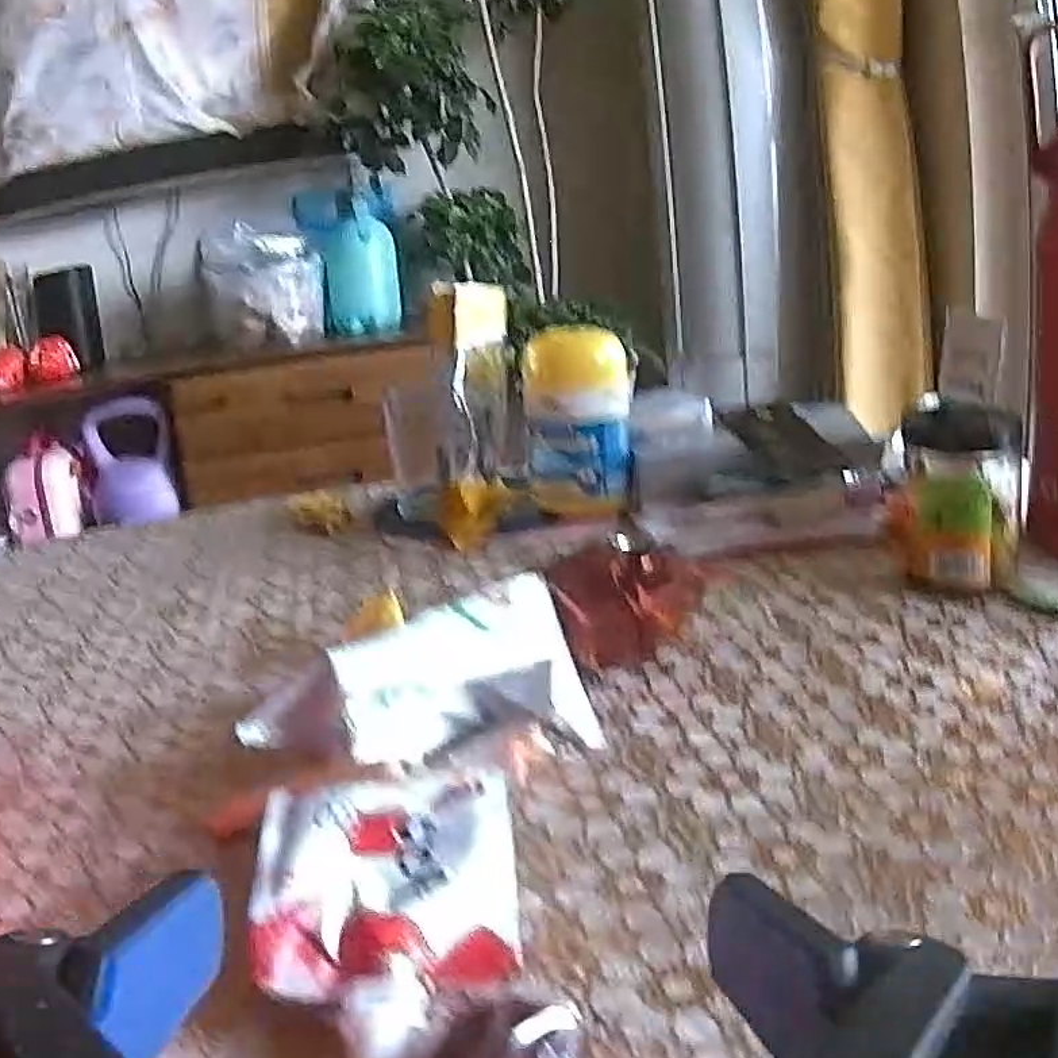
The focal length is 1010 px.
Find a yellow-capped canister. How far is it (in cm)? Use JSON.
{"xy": [580, 423], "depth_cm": 56.7}
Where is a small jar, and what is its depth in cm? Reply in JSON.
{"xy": [958, 504], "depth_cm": 43.1}
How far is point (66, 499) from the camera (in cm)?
171.5
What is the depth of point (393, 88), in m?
1.54
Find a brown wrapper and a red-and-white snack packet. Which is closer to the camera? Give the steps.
Brown wrapper: pixel (634, 592), depth: about 38.7 cm
Red-and-white snack packet: pixel (391, 896), depth: about 25.1 cm
Compare the depths: 25.1 < 38.7
Closer to the camera: red-and-white snack packet
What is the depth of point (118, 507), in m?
1.72
